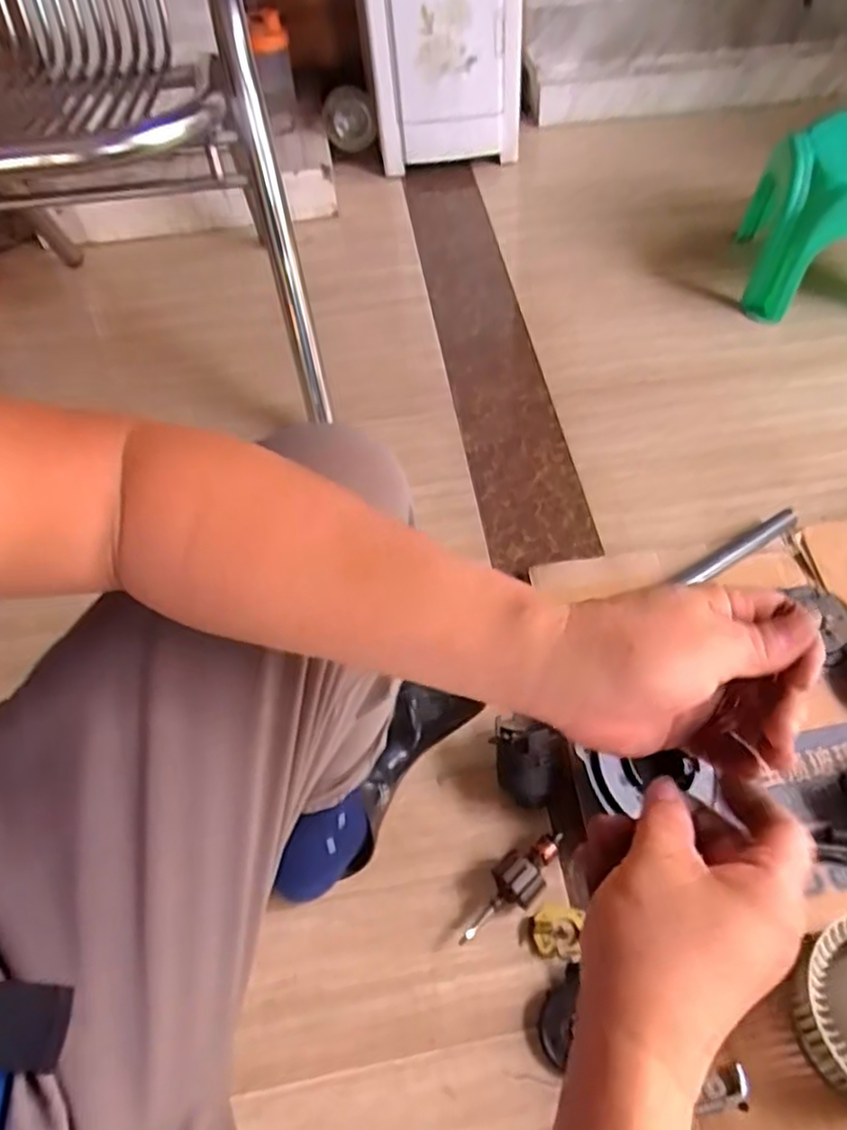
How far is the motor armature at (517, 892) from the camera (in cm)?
68.7
